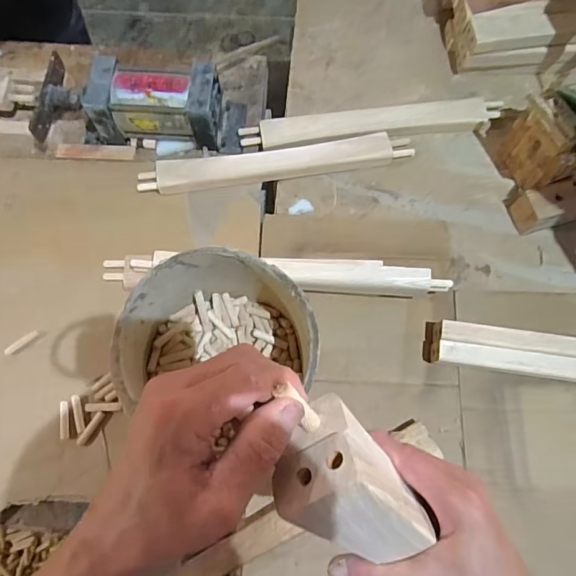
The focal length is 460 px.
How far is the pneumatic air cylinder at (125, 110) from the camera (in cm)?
72.5
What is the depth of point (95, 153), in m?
0.745
